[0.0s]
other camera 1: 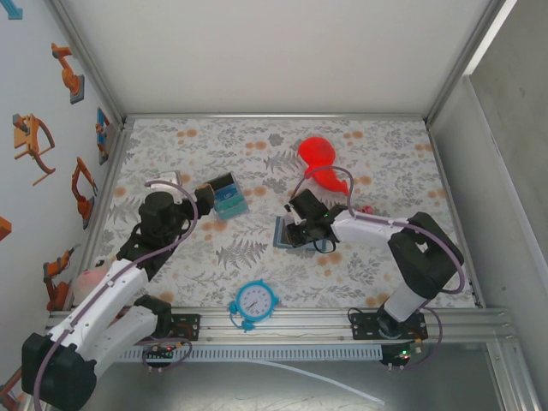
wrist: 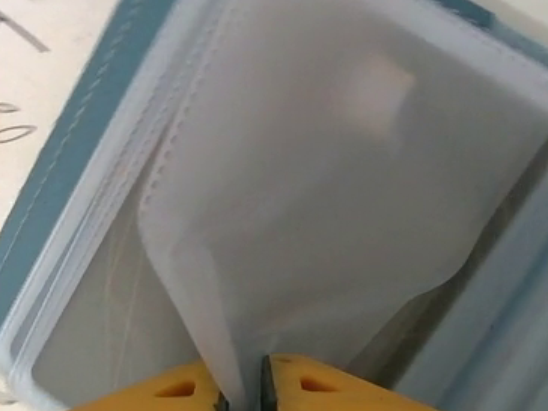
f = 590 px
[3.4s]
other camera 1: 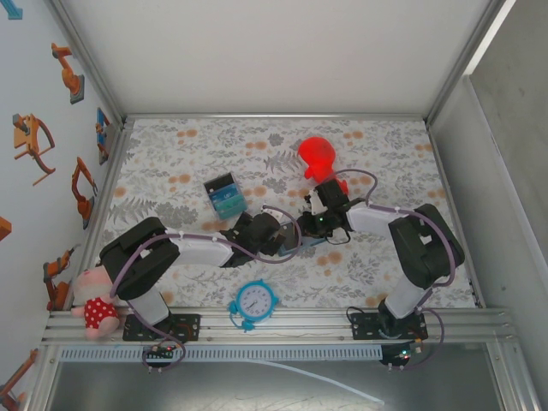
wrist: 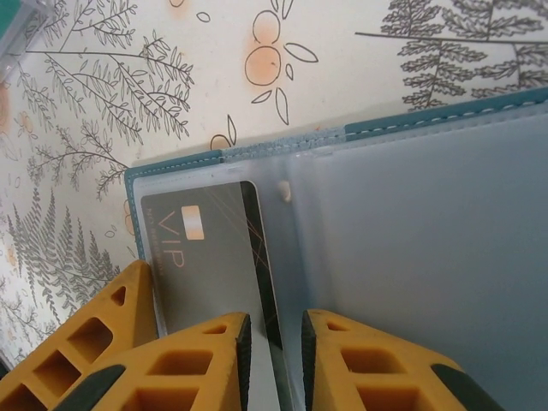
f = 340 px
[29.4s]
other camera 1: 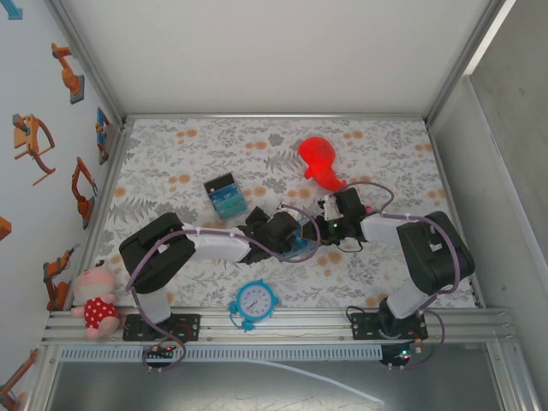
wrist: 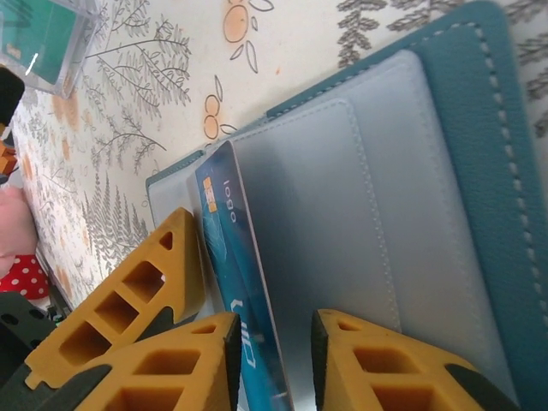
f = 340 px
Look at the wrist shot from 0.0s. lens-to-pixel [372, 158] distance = 3.9 in
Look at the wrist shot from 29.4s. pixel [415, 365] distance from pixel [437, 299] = 0.6 in
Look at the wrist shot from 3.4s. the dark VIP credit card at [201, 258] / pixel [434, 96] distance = 3.3 in
